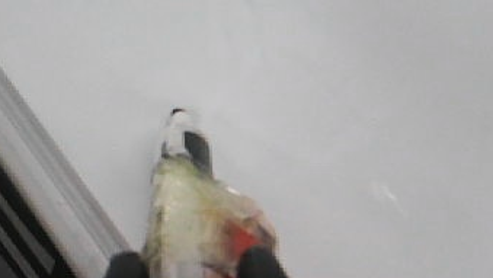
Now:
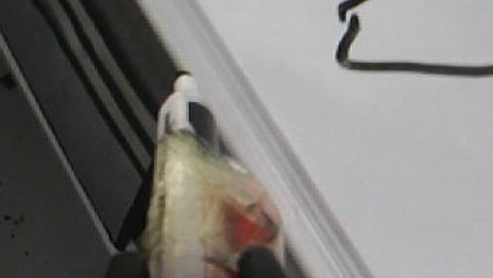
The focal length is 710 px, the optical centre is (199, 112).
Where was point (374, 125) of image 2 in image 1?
hidden
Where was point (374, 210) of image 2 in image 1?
out of view
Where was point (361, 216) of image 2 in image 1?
out of view
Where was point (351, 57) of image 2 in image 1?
hidden
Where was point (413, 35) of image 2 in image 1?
[261, 139]
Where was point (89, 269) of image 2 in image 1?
out of view
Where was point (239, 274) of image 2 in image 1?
on the gripper
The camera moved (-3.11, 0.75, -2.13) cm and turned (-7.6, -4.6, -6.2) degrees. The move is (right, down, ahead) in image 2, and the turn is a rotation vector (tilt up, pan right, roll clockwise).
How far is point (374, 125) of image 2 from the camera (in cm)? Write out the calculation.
Same point in image 1: hidden, so can't triangulate
Depth by eye ≈ 22.0 cm
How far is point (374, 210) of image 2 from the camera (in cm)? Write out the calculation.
Same point in image 1: out of view, so can't triangulate
Depth by eye ≈ 22.1 cm
